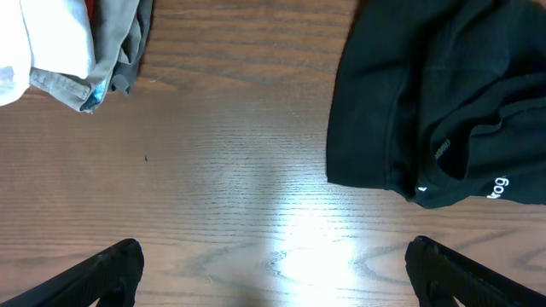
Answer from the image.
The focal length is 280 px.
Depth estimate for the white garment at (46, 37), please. Close to 18 centimetres.
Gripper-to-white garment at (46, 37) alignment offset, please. 15 centimetres to the left and 6 centimetres up, then it's aligned.
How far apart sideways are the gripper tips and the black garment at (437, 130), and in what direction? Estimate: 14 centimetres to the right.
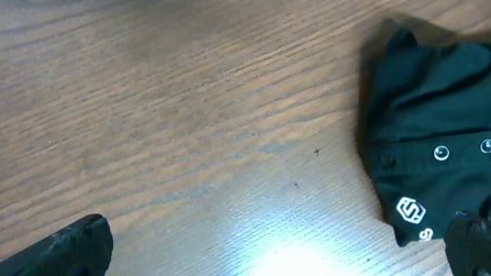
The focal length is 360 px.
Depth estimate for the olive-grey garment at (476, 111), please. Close to 33 centimetres.
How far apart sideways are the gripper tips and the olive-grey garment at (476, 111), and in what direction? Estimate: 18 centimetres to the right.
